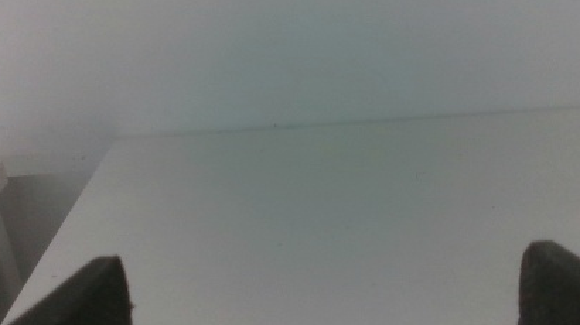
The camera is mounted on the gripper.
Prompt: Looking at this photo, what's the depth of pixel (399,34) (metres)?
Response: Somewhere near 0.607 metres.

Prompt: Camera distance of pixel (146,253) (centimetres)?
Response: It's about 47.6 centimetres away.

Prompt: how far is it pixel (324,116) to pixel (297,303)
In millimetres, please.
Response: Best guess: 275 millimetres.

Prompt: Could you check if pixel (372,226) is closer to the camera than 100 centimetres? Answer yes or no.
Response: yes

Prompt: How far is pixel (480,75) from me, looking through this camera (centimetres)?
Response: Around 62.7 centimetres.

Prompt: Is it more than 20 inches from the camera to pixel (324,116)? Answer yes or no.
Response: yes

